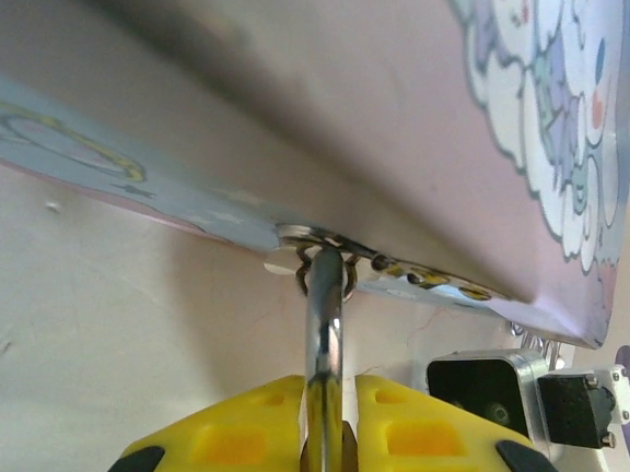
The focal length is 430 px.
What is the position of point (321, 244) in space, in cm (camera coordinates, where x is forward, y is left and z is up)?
(7.5, -0.1, -0.1)

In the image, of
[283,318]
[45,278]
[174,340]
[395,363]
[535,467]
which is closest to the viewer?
[535,467]

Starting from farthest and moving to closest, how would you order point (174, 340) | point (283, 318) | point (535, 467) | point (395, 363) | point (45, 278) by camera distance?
point (395, 363), point (283, 318), point (174, 340), point (45, 278), point (535, 467)

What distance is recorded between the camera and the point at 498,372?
15.6cm

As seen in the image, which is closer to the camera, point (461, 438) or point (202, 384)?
point (461, 438)

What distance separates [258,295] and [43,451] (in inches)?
2.22

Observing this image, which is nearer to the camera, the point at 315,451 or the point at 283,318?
the point at 315,451

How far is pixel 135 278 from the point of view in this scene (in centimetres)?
9.0

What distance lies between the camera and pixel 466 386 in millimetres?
167

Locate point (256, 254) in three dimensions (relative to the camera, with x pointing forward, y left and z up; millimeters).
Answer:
(113, 15, -5)

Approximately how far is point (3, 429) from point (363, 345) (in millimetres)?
110

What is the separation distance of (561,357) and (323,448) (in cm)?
47.6

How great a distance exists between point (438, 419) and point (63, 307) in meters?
0.070

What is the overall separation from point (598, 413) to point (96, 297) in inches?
6.24

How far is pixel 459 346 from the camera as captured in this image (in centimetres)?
23.2

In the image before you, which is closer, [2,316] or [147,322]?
[2,316]

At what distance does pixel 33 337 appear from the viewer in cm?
7.7

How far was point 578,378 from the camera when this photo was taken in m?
0.144

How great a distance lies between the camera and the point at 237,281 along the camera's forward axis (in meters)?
0.111

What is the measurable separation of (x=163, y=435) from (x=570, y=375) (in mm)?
140

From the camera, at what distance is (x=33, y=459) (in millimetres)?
79

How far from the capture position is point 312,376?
2.85 inches

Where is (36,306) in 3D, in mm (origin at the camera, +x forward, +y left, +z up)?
(77, 50, -13)
